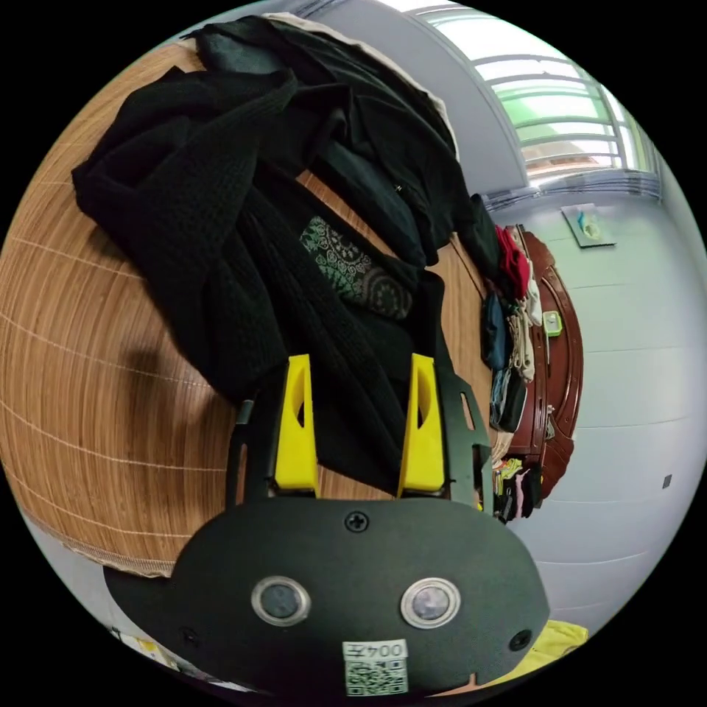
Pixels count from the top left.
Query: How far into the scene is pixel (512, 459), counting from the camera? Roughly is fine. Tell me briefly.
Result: It's roughly 1.4 m from the lens.
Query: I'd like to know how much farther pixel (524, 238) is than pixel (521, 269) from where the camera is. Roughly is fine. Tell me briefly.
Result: Pixel (524, 238) sits 0.8 m further back.
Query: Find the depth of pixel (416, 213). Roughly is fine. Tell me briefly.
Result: Looks like 0.4 m.
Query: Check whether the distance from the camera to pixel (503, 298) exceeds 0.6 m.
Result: yes
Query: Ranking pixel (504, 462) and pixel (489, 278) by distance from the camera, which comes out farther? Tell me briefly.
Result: pixel (504, 462)
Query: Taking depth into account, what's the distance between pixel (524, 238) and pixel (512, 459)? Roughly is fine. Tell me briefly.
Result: Looks like 2.7 m.
